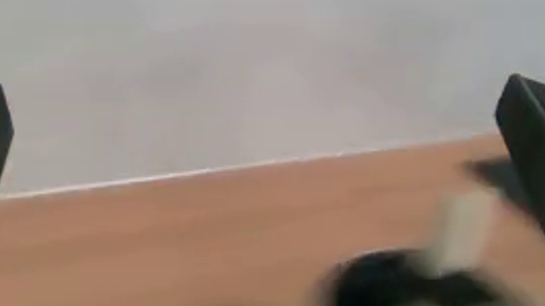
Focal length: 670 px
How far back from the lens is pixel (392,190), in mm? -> approx. 880 mm
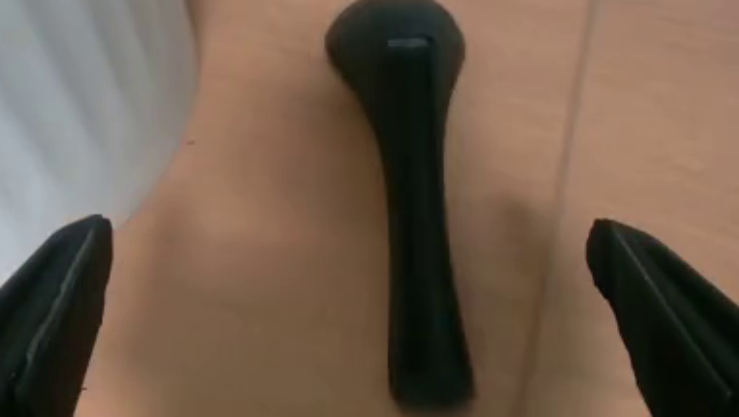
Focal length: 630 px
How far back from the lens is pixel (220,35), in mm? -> approx. 227 mm
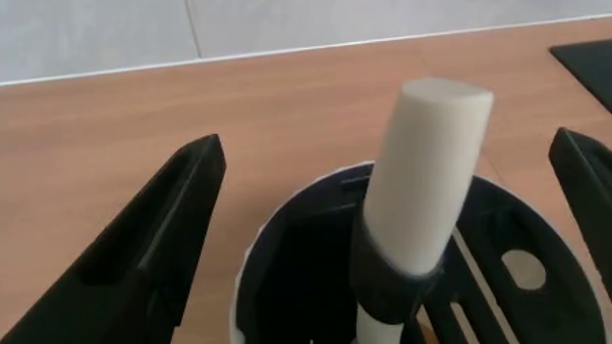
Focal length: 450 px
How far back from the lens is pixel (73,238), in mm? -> approx. 393 mm
